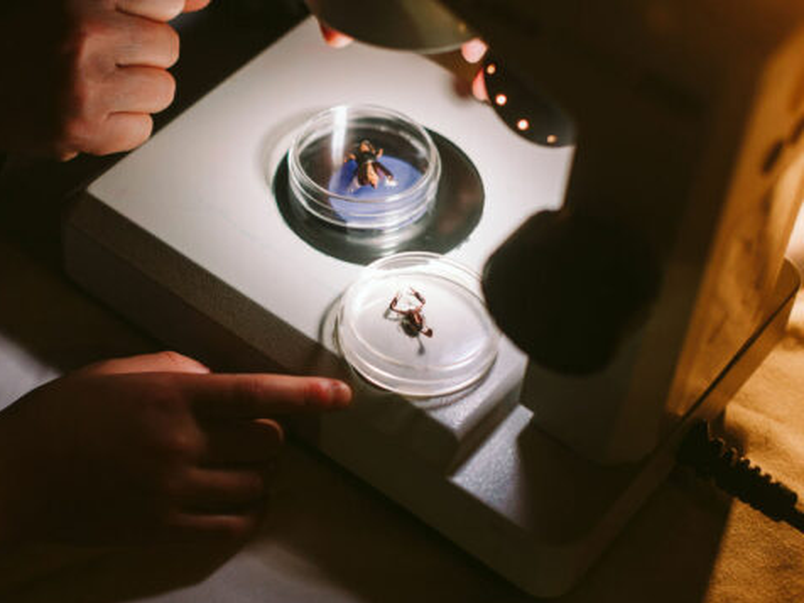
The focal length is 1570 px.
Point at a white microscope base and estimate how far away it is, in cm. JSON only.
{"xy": [287, 294], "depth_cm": 57.7}
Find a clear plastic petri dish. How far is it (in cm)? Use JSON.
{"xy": [418, 326], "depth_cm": 57.2}
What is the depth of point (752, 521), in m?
0.579
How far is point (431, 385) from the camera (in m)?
0.553
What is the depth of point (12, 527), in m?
0.555
